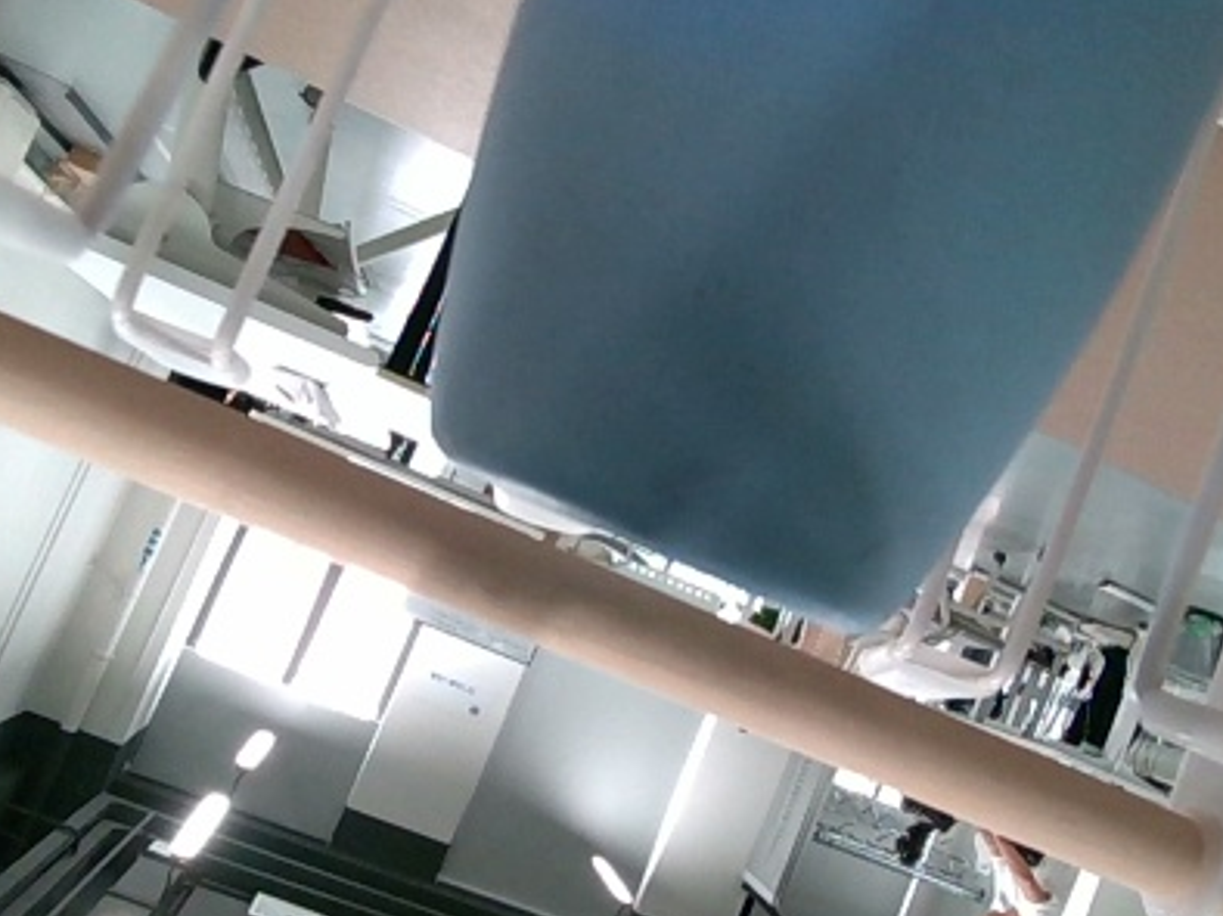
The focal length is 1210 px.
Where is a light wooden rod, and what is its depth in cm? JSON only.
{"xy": [470, 569], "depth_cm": 15.9}
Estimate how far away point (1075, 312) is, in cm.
11.2
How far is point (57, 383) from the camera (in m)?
0.150
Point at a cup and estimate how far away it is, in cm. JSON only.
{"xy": [886, 119], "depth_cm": 10.4}
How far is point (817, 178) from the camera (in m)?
0.106
